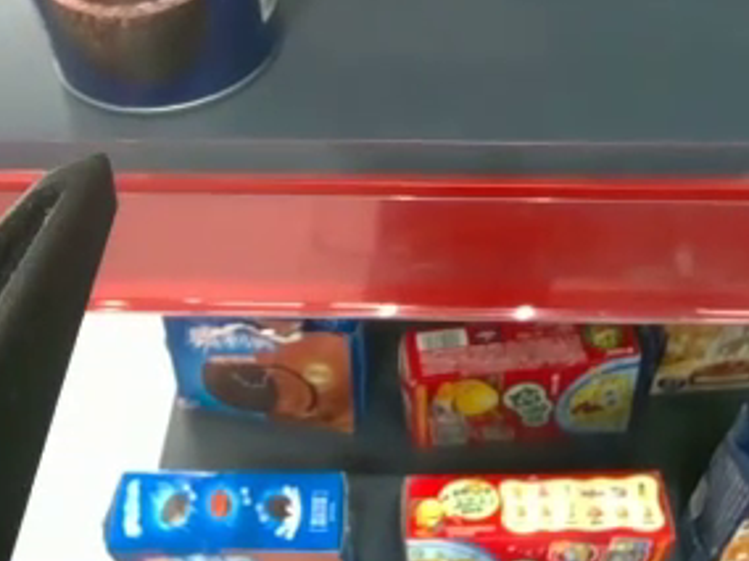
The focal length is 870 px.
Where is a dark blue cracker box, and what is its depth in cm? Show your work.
Location: (225, 538)
Edges: (106, 538), (346, 538)
Span in pixels = 346 - 106 = 240 px
Actual span ≈ 13.4 cm
Distance = focal length · actual span / span in pixels = 870 · 13.4 / 240 = 48.6 cm
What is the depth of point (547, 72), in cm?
22.9
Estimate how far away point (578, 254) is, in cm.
21.5
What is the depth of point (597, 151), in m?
0.209
